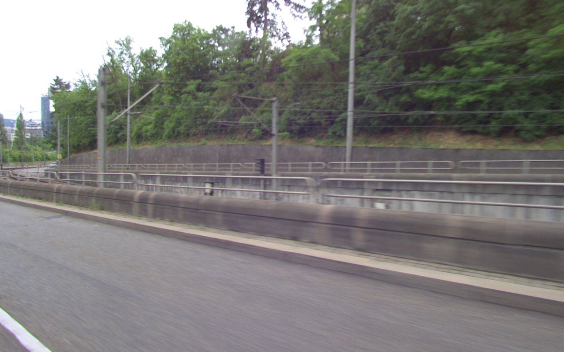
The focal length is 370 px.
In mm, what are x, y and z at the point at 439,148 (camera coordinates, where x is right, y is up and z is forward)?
(8707, 1515, 21155)

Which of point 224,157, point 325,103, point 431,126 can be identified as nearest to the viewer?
point 431,126

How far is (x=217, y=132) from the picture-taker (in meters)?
36.3

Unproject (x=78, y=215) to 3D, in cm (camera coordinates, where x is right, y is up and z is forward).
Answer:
(-548, -105, 969)

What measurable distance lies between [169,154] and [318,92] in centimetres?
1859

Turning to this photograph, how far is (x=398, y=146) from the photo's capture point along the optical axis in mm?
23307

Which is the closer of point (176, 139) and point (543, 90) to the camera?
point (543, 90)

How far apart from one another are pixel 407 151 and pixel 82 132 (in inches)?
2335

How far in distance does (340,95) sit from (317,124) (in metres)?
2.65

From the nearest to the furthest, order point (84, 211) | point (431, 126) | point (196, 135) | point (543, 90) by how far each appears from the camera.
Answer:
point (84, 211)
point (543, 90)
point (431, 126)
point (196, 135)

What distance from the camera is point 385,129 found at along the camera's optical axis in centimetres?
2551

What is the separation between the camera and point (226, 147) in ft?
105

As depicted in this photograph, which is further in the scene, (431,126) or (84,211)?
(431,126)

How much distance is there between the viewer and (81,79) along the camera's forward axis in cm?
6016

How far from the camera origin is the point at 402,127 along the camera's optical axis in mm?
24658

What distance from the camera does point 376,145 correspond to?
24571mm

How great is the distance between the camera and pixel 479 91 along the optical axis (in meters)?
21.2

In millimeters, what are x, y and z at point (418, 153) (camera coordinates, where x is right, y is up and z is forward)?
(7781, 1263, 21842)

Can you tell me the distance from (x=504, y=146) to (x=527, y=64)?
636 centimetres

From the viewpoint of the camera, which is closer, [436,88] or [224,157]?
[436,88]

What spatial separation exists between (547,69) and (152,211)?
20429mm

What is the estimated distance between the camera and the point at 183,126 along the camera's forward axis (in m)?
40.1

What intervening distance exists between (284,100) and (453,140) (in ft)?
47.9
